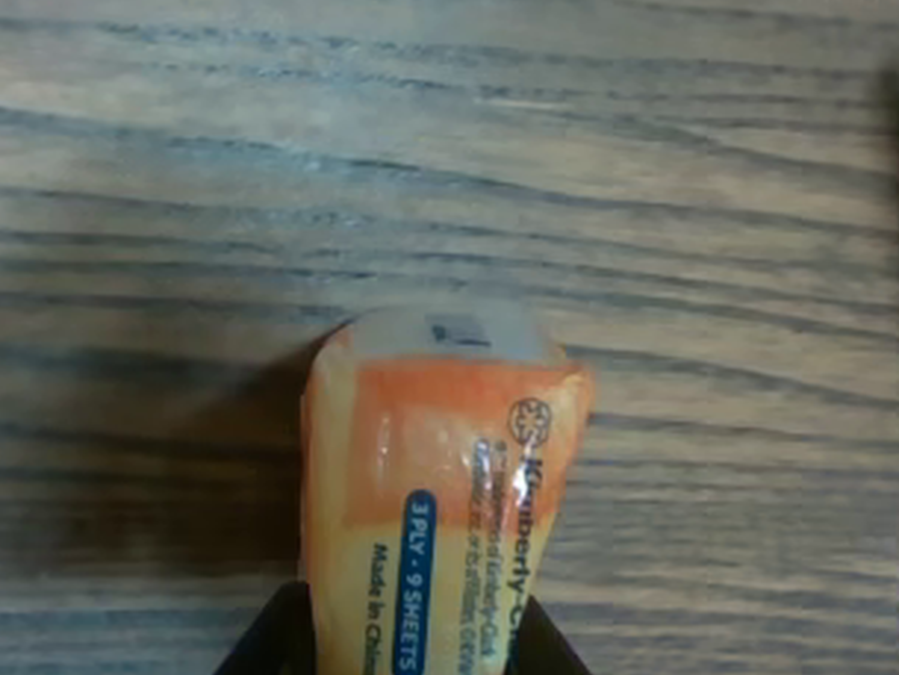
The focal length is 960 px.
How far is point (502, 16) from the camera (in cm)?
14.2
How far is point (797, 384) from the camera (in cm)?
15.2
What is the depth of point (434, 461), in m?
0.074
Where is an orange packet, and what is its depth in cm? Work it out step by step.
Location: (446, 393)
Opposite edges: (305, 561), (537, 561)
Apparent span = 537 - 305 = 232 px
Actual span ≈ 1.9 cm
Distance from the camera = focal length * actual span / apparent span = 960 * 1.9 / 232 = 7.9 cm
